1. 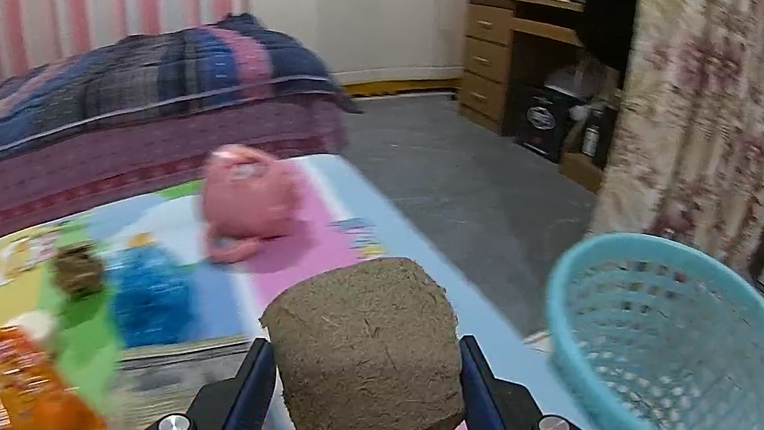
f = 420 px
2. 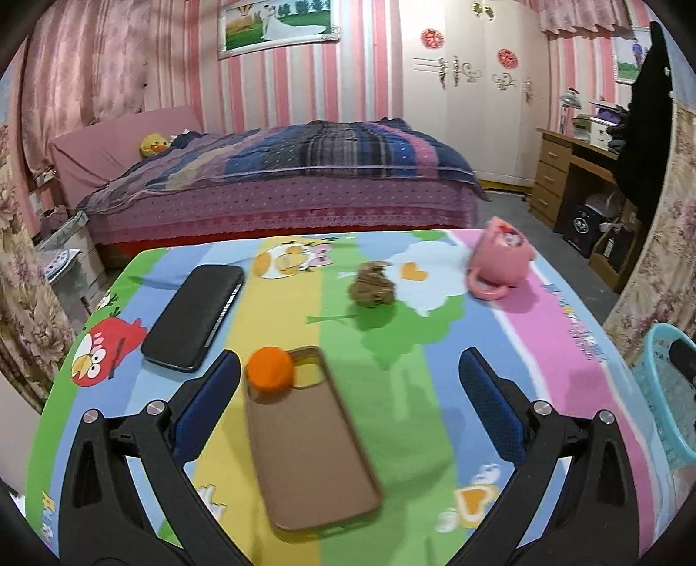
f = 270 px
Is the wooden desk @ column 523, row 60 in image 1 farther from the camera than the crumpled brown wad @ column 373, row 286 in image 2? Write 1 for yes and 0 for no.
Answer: 1
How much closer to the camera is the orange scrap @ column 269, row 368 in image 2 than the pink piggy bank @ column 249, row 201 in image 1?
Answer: 0.126 m
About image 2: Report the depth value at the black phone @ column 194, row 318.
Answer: 0.252 m
